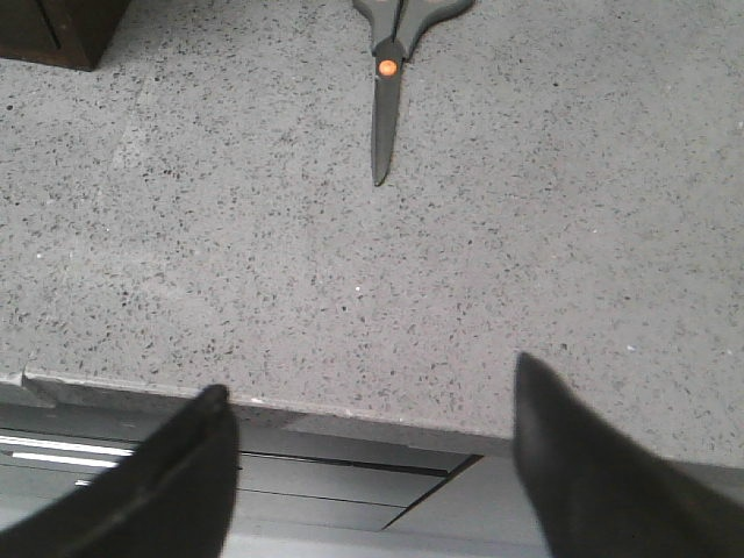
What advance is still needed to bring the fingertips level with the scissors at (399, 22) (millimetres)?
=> About 287 mm.
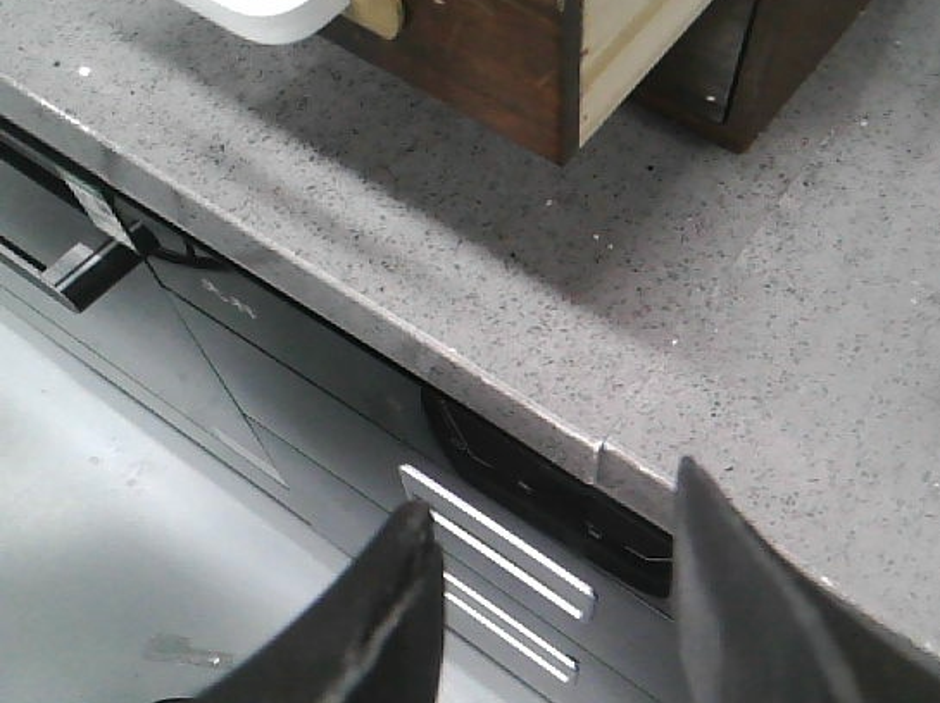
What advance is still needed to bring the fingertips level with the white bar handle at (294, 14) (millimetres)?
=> About 168 mm.
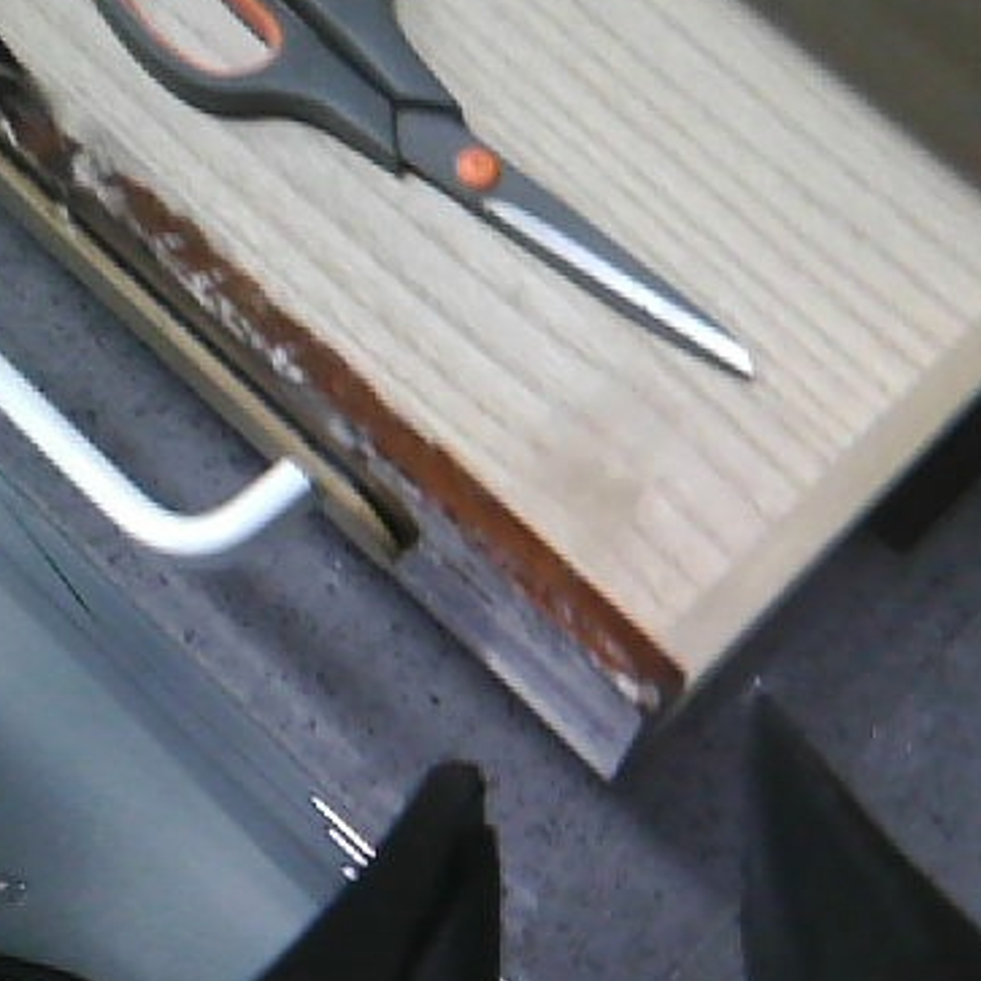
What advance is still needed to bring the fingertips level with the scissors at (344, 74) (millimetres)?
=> About 227 mm.
